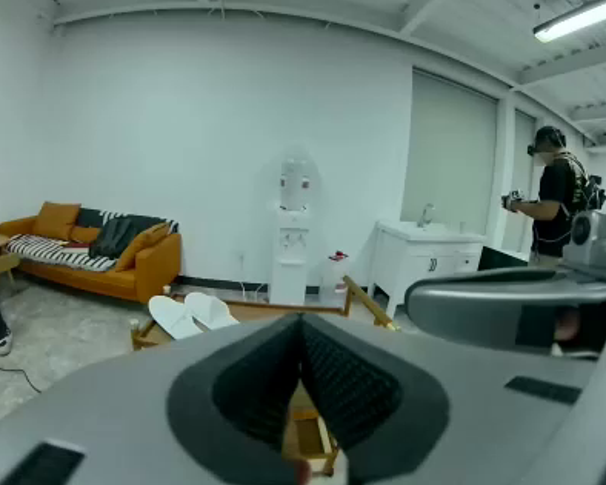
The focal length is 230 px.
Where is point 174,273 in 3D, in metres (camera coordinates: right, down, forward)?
(-1.183, 0.316, 1.999)

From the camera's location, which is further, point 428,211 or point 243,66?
point 428,211

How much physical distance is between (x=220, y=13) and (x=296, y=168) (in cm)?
176.9

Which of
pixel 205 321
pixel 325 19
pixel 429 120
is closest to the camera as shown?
pixel 205 321

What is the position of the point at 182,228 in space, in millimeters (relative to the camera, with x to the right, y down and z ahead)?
(-1145, -105, 2044)

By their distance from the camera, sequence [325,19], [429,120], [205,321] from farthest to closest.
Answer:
[429,120] > [325,19] > [205,321]

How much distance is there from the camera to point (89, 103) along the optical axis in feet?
4.985

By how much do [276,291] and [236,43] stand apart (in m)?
2.312

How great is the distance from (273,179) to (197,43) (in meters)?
1.525

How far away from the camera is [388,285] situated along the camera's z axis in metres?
2.077

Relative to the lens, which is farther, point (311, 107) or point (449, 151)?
point (449, 151)

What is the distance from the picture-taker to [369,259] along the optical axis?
236.0cm

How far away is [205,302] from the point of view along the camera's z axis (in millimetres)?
732

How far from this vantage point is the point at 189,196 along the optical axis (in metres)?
1.963

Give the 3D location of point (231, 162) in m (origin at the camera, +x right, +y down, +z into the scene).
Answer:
(-0.644, -0.706, 1.922)

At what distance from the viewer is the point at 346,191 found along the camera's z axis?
2130mm

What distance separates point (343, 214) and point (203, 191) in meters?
1.333

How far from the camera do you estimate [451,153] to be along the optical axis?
2.283 m

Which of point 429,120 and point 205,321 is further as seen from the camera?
point 429,120

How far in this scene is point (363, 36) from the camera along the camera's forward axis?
1.713 metres

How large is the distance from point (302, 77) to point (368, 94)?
66.4 centimetres

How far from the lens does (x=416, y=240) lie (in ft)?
6.026

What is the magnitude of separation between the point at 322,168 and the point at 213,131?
1060 mm
